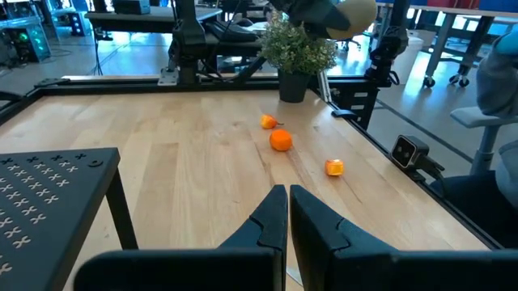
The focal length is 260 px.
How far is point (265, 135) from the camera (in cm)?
53.0
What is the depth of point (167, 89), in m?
0.715
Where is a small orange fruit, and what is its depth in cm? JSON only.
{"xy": [269, 121], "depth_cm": 54.5}
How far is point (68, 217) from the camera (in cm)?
14.6
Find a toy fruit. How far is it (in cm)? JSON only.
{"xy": [281, 142], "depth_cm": 46.8}
